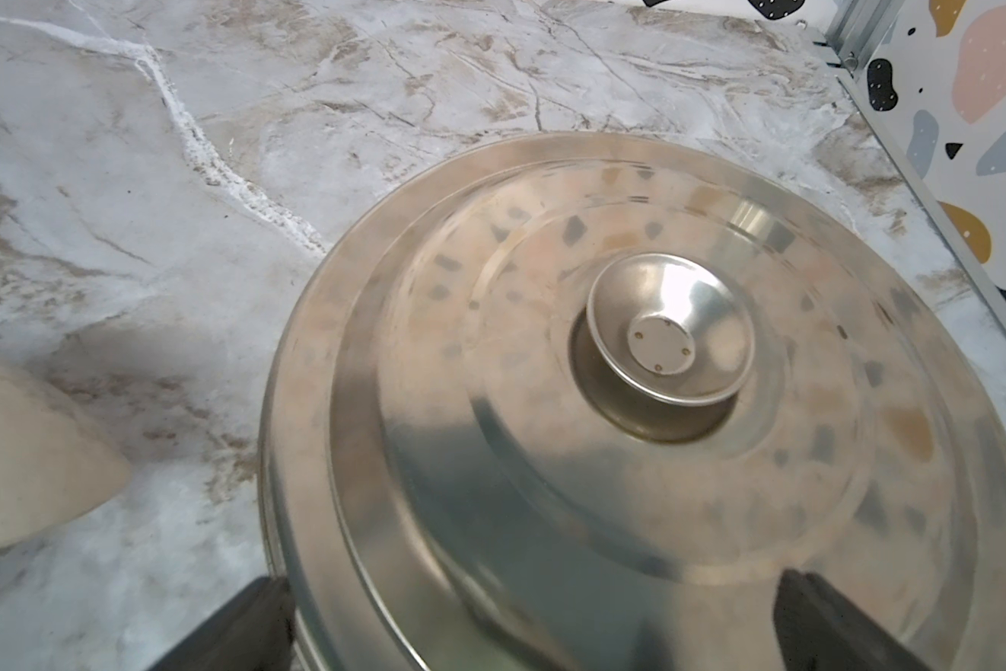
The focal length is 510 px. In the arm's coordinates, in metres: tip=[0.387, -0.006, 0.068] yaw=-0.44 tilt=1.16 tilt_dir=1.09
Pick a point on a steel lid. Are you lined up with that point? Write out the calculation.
Steel lid: pixel (615, 392)
Spot straight below the gripper: (523, 643)
Gap right in the picture ≈ 0.026 m
Gap up in the picture ≈ 0.063 m
Picture right, in the arm's axes = (cos(yaw), sin(yaw)) = (cos(-0.44), sin(-0.44)) = (0.905, -0.426)
Picture up, in the arm's axes = (-sin(yaw), cos(yaw)) = (0.426, 0.905)
Move = gap right × picture right + gap up × picture up = 0.026 × (0.905, -0.426) + 0.063 × (0.426, 0.905) = (0.050, 0.046) m
New position = tip + move = (0.387, -0.006) + (0.050, 0.046) = (0.437, 0.040) m
Length of the move = √(0.050² + 0.046²) = 0.068 m
Lined up (within 0.02 m)? 0.068 ≥ 0.02, so no
